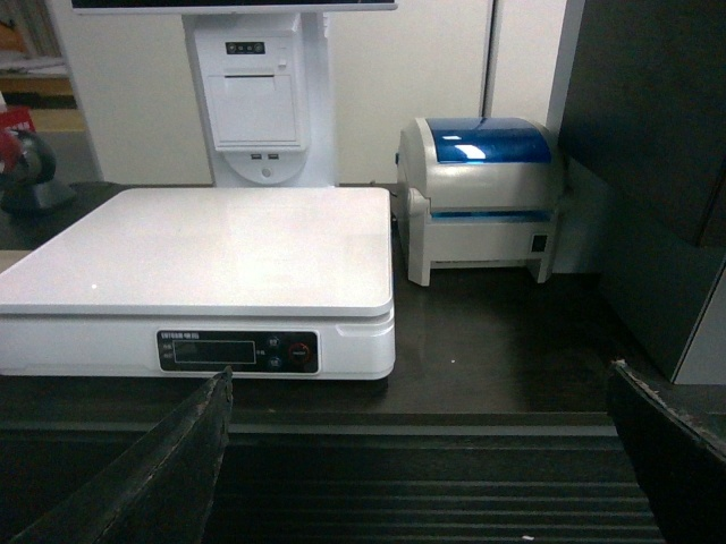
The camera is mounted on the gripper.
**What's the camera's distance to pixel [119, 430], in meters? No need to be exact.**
About 0.38 meters

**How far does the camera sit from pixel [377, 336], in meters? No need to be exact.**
About 0.37 meters

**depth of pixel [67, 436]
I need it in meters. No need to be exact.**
About 0.39 meters

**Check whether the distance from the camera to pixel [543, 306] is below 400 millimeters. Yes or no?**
No

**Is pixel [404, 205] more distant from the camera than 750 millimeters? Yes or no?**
No

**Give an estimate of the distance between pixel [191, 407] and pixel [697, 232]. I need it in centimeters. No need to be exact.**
About 30 centimeters

